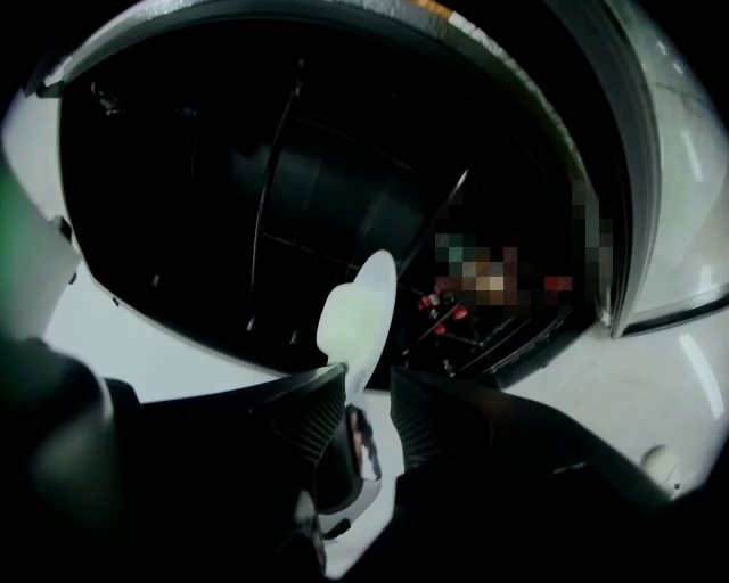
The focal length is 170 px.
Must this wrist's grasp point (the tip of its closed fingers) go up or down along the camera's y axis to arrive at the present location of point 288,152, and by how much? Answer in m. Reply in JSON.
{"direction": "up", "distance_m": 0.322}

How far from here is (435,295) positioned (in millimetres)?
386

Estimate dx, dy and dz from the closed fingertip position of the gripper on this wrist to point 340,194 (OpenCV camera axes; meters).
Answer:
(-0.047, -0.249, 0.224)

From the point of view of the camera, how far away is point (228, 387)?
0.17m

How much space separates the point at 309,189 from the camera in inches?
12.68

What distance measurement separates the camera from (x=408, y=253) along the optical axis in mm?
410

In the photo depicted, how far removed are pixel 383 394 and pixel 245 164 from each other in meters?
0.52

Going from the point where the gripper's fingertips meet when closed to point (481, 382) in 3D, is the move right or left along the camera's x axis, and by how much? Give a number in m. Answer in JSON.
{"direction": "right", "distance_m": 0.279}

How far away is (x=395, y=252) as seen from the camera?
1.353 ft

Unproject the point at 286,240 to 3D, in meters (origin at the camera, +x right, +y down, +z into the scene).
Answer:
(-0.194, -0.115, 0.390)

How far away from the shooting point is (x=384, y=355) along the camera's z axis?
0.29m

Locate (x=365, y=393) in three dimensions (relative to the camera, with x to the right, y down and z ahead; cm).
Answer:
(-0.1, 16.8, 24.7)

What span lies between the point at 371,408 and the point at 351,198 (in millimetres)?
394

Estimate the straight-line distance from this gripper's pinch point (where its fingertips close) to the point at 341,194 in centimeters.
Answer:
33.8

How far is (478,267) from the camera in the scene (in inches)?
9.84

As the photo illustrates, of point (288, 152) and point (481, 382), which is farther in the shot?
point (481, 382)

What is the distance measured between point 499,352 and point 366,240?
1.367 feet

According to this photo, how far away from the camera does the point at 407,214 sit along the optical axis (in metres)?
0.35

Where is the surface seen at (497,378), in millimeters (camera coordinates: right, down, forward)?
(341, 236, 350)

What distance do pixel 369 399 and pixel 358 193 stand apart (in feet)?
1.27

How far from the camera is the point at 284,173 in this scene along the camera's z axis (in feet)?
0.97

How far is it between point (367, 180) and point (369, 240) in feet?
0.44

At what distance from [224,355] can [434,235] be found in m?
0.42
